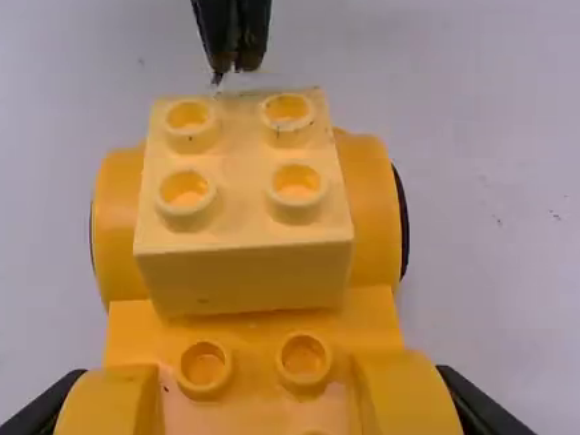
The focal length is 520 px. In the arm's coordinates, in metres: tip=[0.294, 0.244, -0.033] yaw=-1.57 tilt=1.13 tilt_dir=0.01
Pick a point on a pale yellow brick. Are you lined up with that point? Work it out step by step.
Pale yellow brick: pixel (240, 177)
Spot straight below the gripper: (266, 398)
Offset right in the image ≈ -0.003 m
Offset up in the image ≈ 0.024 m
Image right, in the arm's axes = (cos(yaw), sin(yaw)) = (cos(-1.57), sin(-1.57)) = (0.001, -1.000)
Image up, in the arm's axes = (-sin(yaw), cos(yaw)) = (1.000, 0.001)
Move = offset right × image right + offset up × image up = -0.003 × (0.001, -1.000) + 0.024 × (1.000, 0.001) = (0.024, 0.003) m
Target = tip + move = (0.294, 0.244) + (0.024, 0.003) = (0.318, 0.247) m
Length of the move = √(0.024² + 0.003²) = 0.024 m
Lined up (within 0.02 m)? 0.024 ≥ 0.02, so no
